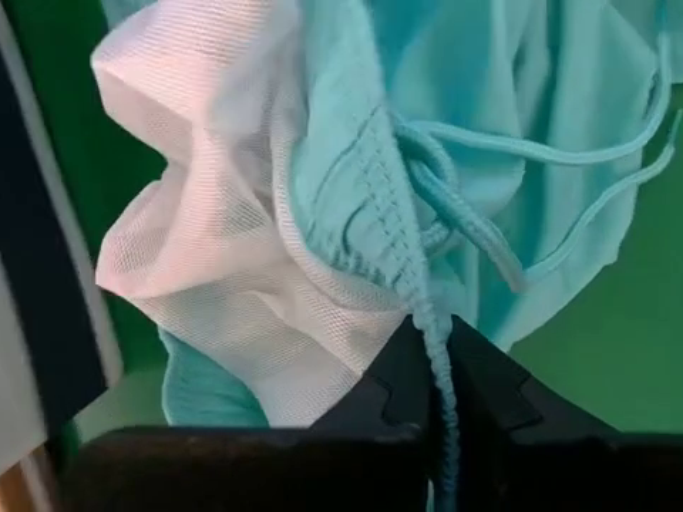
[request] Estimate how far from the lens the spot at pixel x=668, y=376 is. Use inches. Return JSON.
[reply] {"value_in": 9.2}
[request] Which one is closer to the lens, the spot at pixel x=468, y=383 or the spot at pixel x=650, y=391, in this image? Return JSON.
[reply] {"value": "spot at pixel x=468, y=383"}
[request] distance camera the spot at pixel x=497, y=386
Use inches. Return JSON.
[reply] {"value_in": 2.7}
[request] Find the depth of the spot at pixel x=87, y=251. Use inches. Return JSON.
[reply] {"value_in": 14.6}
